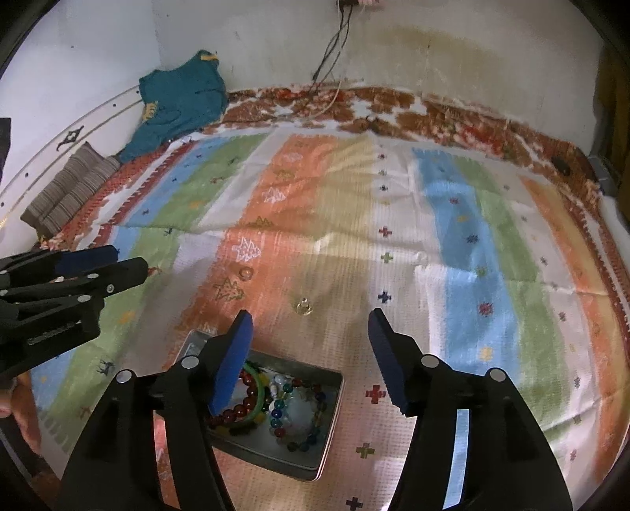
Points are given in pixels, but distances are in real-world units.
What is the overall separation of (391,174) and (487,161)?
350mm

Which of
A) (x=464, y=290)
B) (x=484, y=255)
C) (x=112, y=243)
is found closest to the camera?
(x=464, y=290)

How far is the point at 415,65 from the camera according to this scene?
2.019 feet

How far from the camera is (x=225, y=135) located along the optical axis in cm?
62.4

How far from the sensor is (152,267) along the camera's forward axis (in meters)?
0.311

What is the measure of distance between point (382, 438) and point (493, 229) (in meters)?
0.373

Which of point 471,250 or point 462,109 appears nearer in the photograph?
point 471,250

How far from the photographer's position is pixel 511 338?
0.218 m

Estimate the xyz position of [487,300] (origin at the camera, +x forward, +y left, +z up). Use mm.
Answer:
(253, -225, -56)

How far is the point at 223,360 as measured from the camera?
77 millimetres

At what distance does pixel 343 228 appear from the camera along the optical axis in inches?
13.67

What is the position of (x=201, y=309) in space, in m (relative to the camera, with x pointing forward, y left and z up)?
(0.266, 0.137, -0.064)

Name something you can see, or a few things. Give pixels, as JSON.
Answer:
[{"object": "red bead bracelet", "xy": [236, 413]}, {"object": "shallow metal tin", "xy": [329, 424]}, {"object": "green bangle", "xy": [260, 386]}, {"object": "multicoloured bead bracelet", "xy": [301, 440]}]

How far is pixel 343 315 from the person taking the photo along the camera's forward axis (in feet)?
0.870

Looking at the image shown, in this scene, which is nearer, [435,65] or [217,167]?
[217,167]

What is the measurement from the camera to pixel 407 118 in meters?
0.631

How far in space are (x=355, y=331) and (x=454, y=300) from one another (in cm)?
13.3

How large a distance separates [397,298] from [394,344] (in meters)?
0.192
